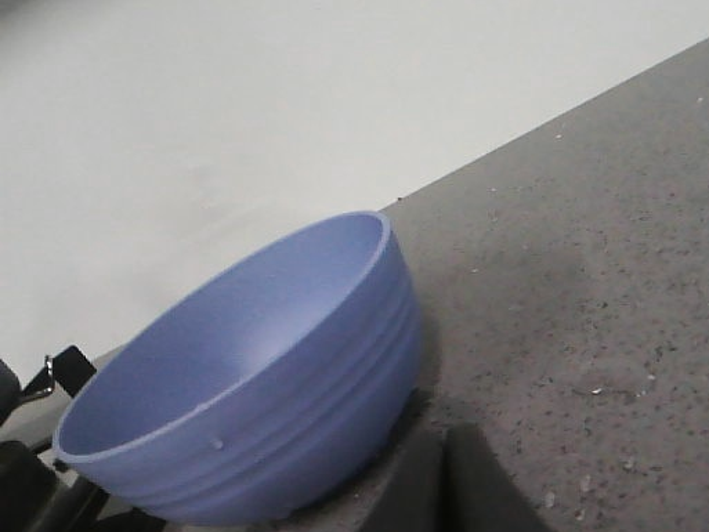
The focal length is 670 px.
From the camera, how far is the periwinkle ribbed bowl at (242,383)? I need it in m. 0.197
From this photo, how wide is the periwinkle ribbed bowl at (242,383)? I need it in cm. 12.1
